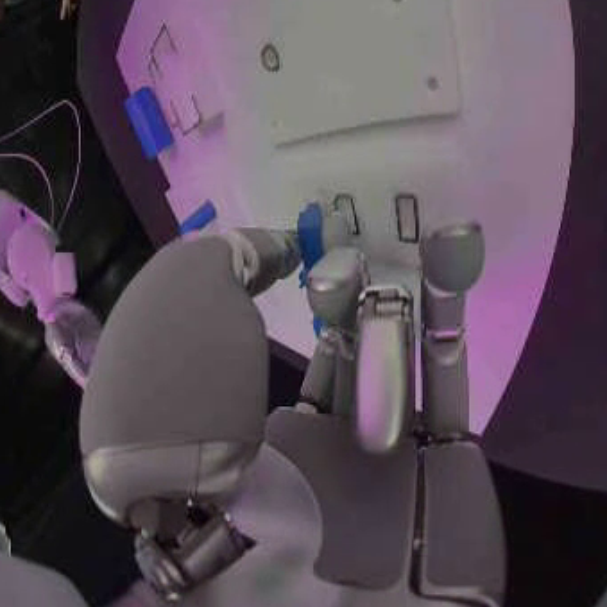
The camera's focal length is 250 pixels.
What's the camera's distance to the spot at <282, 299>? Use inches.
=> approx. 10.6 in
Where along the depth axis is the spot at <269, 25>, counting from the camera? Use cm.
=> approx. 9.2 cm
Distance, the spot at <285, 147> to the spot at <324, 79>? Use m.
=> approx. 0.052 m
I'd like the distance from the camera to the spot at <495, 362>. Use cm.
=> approx. 14.1 cm
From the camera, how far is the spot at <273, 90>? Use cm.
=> approx. 11.6 cm
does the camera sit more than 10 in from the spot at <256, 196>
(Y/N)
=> N
